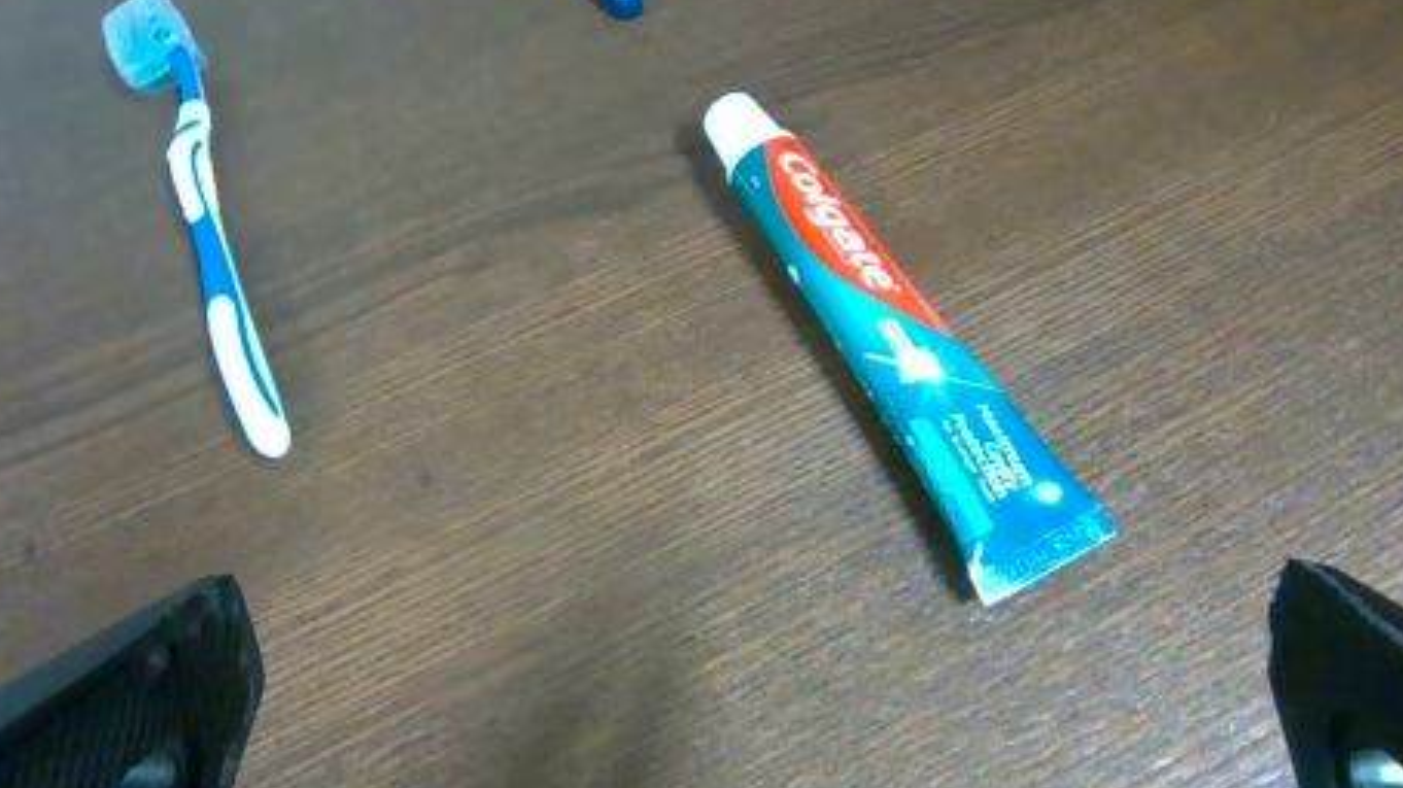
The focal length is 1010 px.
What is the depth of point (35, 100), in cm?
32.3
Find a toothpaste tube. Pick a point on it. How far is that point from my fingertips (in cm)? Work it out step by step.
Where the fingertips would meet: pixel (730, 630), depth ~ 9.5 cm
Toothpaste tube: pixel (1021, 511), depth ~ 20.9 cm
Forward = object depth - fingertip depth = 20.9 - 9.5 = 11.4 cm
Right of the fingertips ~ 6.0 cm
Down from the fingertips ~ 1.7 cm
Total distance = sqrt(forward**2 + right**2 + down**2) = sqrt(11.4**2 + 6.0**2 + 1.7**2) = 13.0 cm
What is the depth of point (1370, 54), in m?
0.299
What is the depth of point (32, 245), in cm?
28.4
